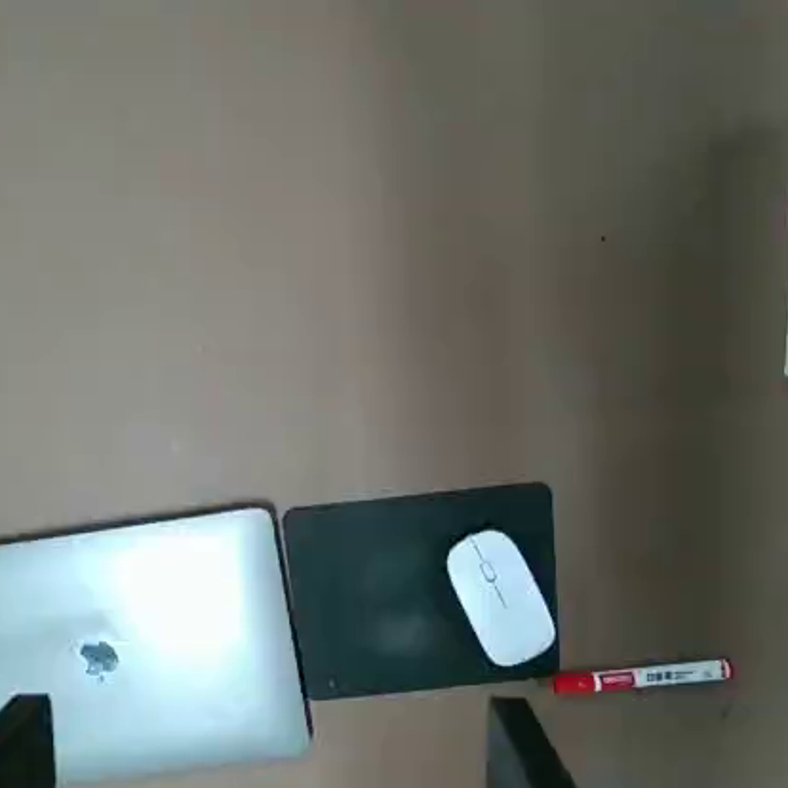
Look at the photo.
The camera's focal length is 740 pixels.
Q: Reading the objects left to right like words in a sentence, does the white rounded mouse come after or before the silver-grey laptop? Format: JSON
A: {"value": "after"}
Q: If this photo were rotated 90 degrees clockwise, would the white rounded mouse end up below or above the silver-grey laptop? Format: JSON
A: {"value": "below"}
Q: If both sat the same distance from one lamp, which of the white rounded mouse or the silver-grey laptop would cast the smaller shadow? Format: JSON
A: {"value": "the white rounded mouse"}
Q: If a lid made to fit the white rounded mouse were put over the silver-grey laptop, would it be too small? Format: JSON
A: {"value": "yes"}
